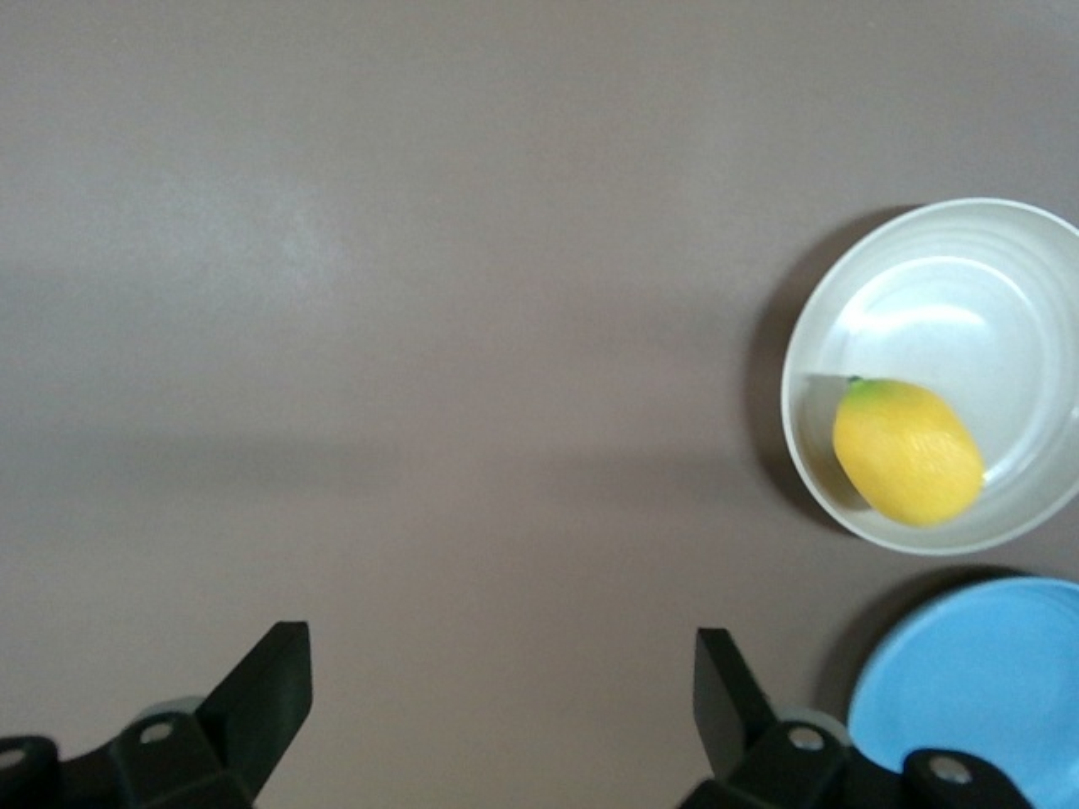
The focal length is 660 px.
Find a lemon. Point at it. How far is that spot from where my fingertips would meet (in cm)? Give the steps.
Where the fingertips would meet: pixel (503, 658), depth ≈ 16.4 cm
Lemon: pixel (907, 454), depth ≈ 32.3 cm
Ahead = object depth − fingertip depth = 32.3 − 16.4 = 15.9 cm
Right of the fingertips ≈ 19.1 cm
Down from the fingertips ≈ -4.1 cm
Distance = √(ahead² + right² + down²) = √(15.9² + 19.1² + (-4.1)²) = 25.2 cm
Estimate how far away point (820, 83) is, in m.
0.346
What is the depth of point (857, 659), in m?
0.414
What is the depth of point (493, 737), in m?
0.413
